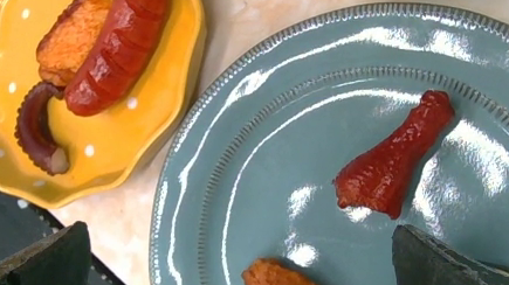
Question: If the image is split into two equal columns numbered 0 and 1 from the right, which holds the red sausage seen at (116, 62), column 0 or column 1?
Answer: column 1

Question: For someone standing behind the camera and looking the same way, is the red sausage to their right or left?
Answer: left

